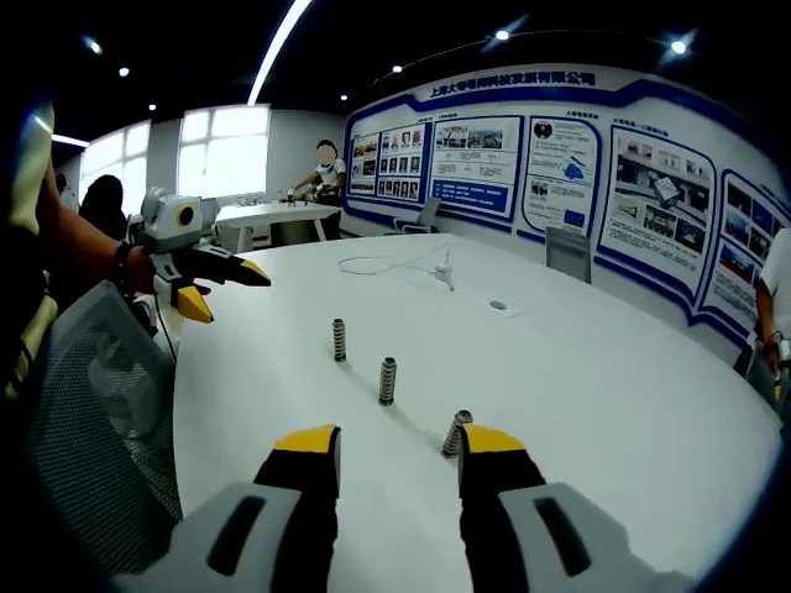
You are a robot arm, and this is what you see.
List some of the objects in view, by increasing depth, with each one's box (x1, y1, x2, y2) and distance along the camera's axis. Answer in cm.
metal spring: [441, 410, 473, 458]; 21.0 cm
metal spring: [379, 357, 397, 405]; 25.2 cm
metal spring: [332, 319, 346, 362]; 31.7 cm
gray mesh chair: [546, 227, 591, 284]; 131.7 cm
blue white wall poster: [523, 117, 601, 233]; 172.4 cm
white table: [215, 203, 340, 252]; 181.7 cm
blue white wall poster: [429, 116, 522, 217]; 231.7 cm
gray mesh chair: [393, 196, 441, 233]; 281.6 cm
blue white wall poster: [376, 124, 426, 201]; 326.8 cm
blue white wall poster: [350, 133, 378, 195]; 394.3 cm

